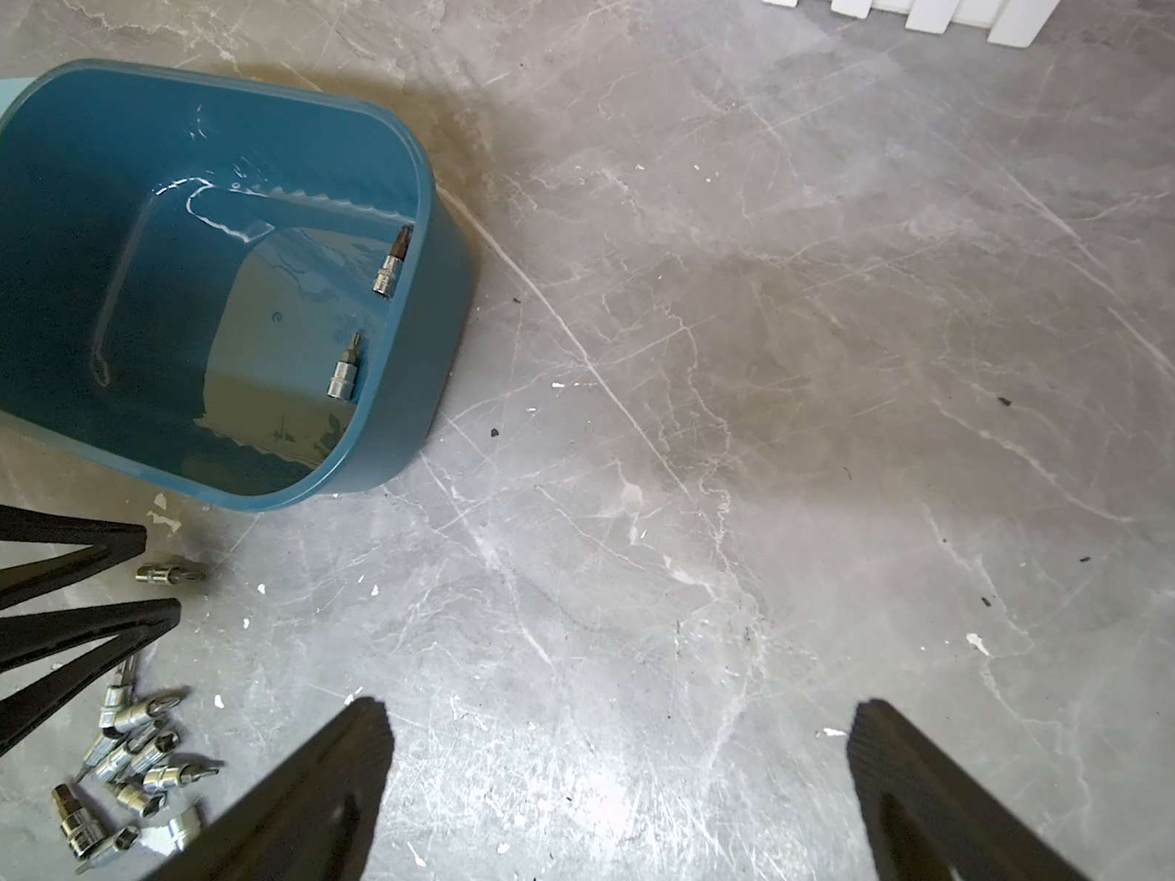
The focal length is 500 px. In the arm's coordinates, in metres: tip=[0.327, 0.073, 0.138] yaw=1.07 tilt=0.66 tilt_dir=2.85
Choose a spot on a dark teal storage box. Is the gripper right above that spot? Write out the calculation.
Dark teal storage box: pixel (186, 212)
Spot straight below the gripper: (658, 618)
Offset right in the image ≈ -0.281 m
Offset up in the image ≈ 0.211 m
Image right, in the arm's axes = (cos(yaw), sin(yaw)) = (cos(1.07), sin(1.07)) = (0.480, 0.877)
Image up, in the arm's axes = (-sin(yaw), cos(yaw)) = (-0.877, 0.480)
Move = offset right * image right + offset up * image up = -0.281 * (0.480, 0.877) + 0.211 * (-0.877, 0.480) = (-0.320, -0.145) m
New position = tip + move = (0.327, 0.073) + (-0.320, -0.145) = (0.007, -0.072) m
Distance to move = sqrt((-0.320)^2 + (-0.145)^2) = 0.351 m
Lined up (within 0.02 m)? 0.351 >= 0.02, so no
